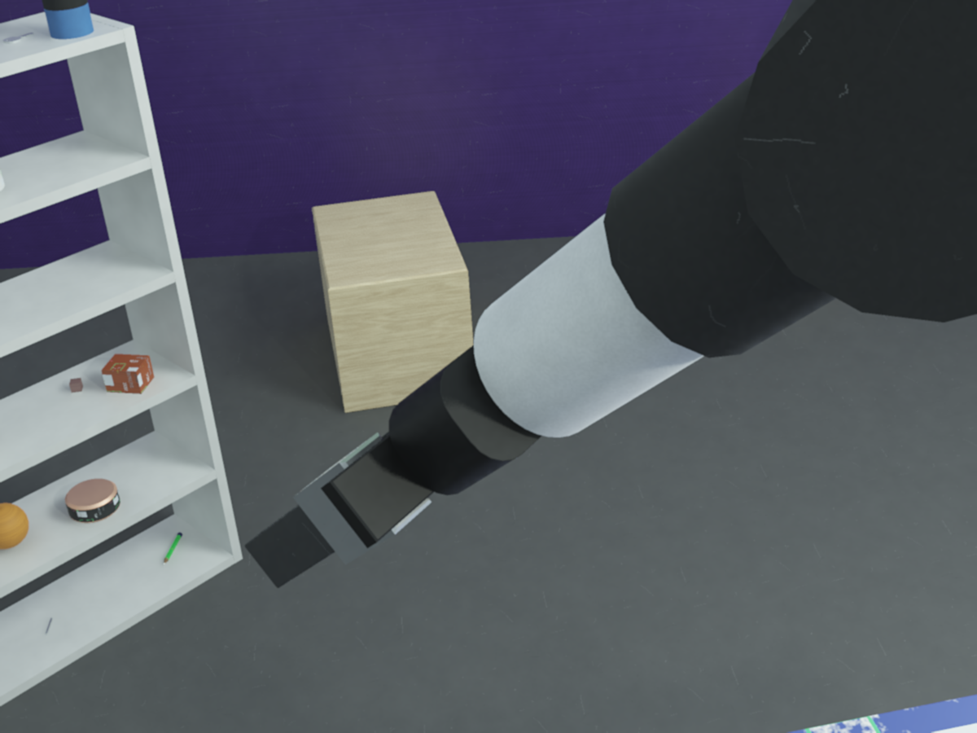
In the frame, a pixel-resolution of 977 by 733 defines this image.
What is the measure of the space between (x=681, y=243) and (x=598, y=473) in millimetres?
2220

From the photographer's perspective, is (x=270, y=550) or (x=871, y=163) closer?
(x=871, y=163)

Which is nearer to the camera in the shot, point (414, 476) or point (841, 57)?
point (841, 57)

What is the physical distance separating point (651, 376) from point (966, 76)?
0.366 ft

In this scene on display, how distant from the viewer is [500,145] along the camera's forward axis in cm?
324.5

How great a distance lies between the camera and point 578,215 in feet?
10.994

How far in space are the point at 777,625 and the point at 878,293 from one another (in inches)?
76.38

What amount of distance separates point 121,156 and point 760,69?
1798mm

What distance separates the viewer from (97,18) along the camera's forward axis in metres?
1.831

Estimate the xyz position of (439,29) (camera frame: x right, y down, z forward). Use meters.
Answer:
(-0.122, -0.833, 3.087)

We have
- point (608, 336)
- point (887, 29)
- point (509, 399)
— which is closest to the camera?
point (887, 29)

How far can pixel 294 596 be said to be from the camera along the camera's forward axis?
219.5cm

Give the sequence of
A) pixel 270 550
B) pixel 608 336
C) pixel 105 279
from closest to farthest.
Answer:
pixel 608 336
pixel 270 550
pixel 105 279

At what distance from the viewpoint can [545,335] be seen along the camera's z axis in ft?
0.963

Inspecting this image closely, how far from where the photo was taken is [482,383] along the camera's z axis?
12.49 inches

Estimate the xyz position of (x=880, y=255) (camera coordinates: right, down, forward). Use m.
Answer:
(0.068, -0.019, 0.217)

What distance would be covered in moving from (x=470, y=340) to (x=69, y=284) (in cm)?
93.9

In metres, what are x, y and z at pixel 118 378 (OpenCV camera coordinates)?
(-0.601, 0.019, 2.024)

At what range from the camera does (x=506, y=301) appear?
1.020 feet

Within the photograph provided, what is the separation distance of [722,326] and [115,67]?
5.697ft

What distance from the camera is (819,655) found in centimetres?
200.3

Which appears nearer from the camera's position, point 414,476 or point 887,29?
point 887,29

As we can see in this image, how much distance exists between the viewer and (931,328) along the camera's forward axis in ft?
9.377
